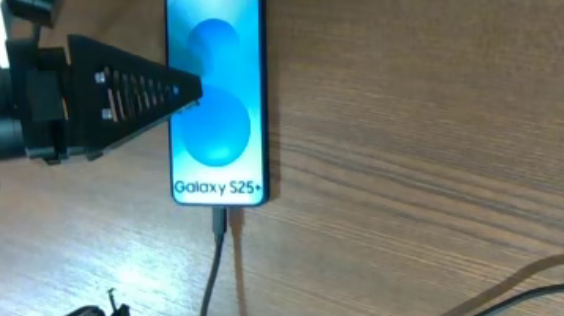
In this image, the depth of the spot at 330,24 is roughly 0.334 meters.
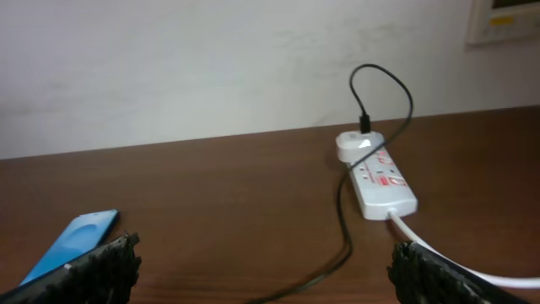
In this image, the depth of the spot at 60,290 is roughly 0.062 meters.
